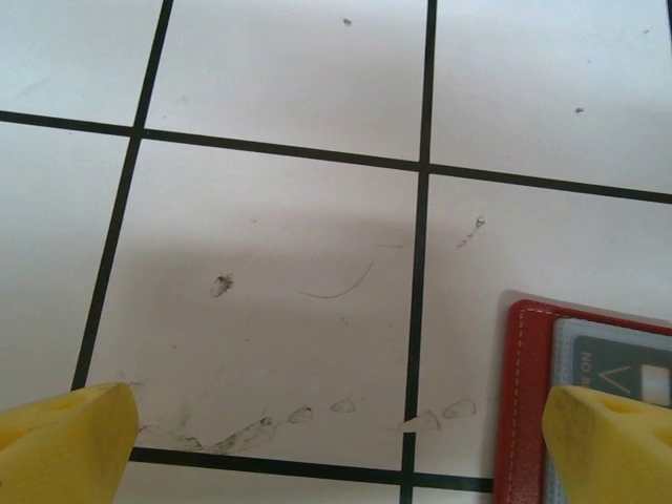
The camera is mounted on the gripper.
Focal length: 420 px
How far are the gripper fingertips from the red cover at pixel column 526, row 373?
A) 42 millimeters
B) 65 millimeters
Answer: B
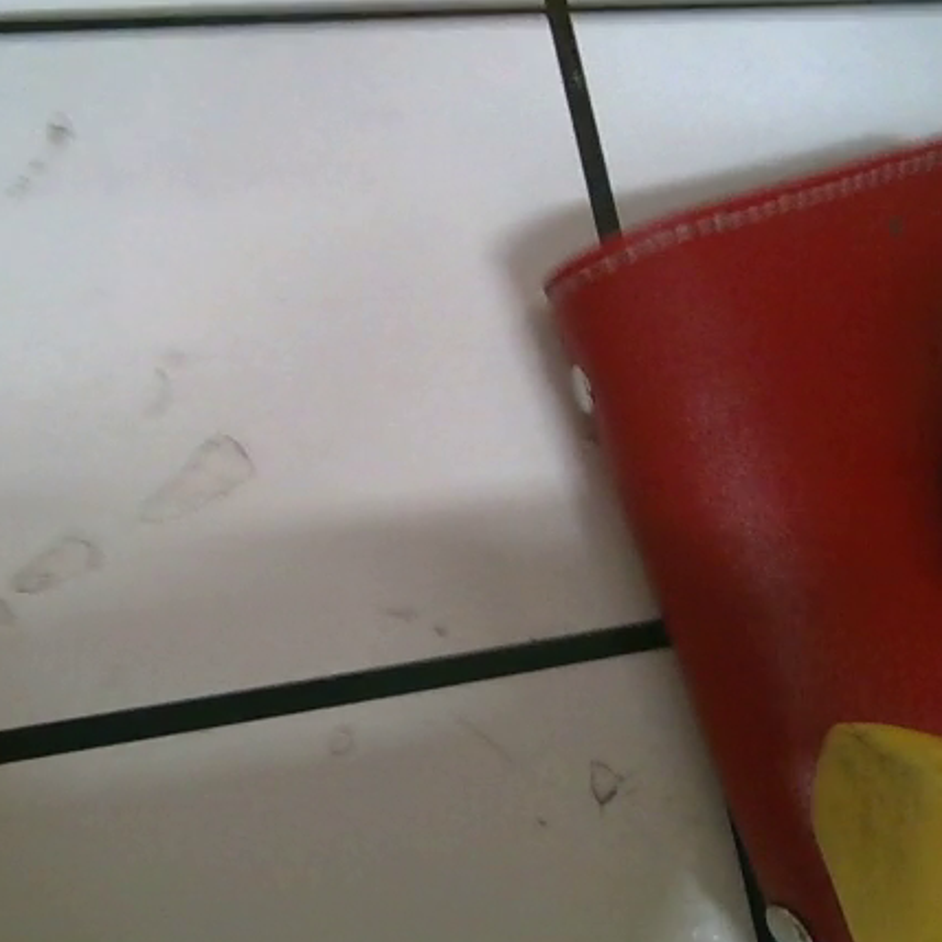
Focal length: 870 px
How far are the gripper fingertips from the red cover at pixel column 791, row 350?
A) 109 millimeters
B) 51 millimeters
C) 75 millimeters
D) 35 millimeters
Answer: C
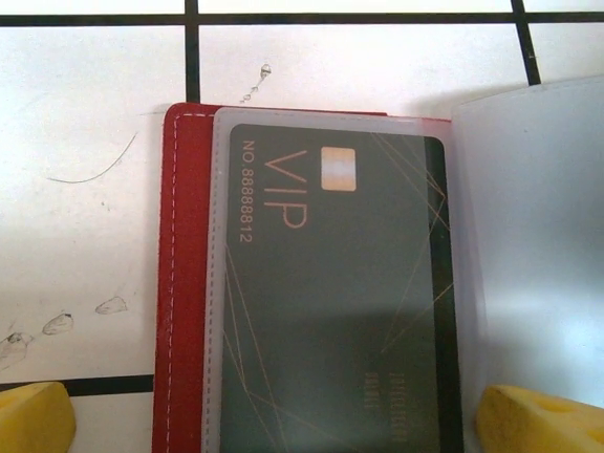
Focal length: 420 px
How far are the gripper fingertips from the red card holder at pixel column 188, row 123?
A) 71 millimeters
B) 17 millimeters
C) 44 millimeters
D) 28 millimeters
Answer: A
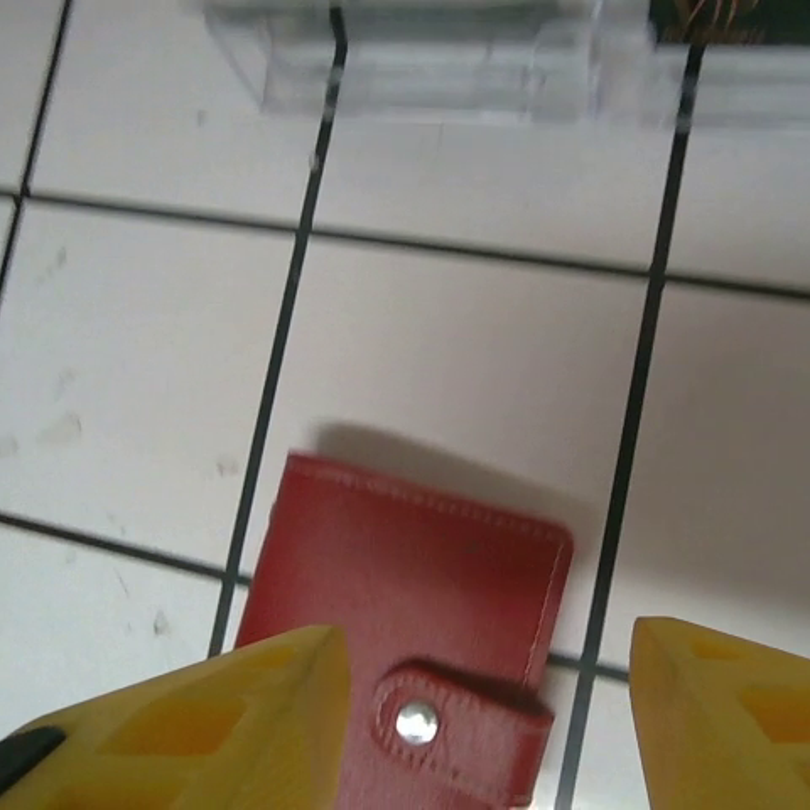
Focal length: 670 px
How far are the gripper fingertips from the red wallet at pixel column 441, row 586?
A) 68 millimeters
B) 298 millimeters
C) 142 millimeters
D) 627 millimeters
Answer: A
